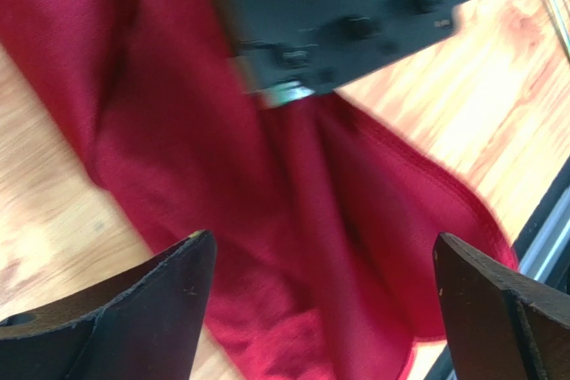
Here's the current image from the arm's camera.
Q: What is the current distance between the fingertips and the cloth near (77, 2) in centimetres?
A: 13 cm.
